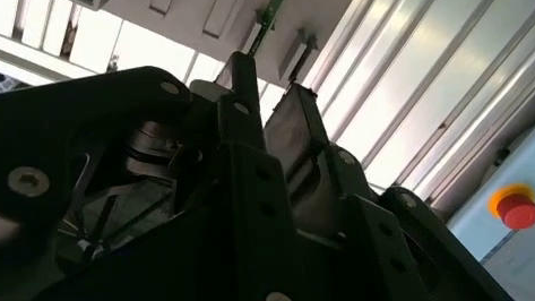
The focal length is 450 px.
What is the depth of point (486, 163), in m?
0.40
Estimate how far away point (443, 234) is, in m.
0.11
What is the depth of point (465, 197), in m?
0.42
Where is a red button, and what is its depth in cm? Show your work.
Position in the image: (518, 213)
Endpoints: (504, 198), (531, 225)
Apparent size = sqrt((531 - 504)^2 + (225 - 198)^2) = 38 px
True size: about 3.0 cm
Depth = focal length * true size / apparent size = 450 * 3.0 / 38 = 35.5 cm
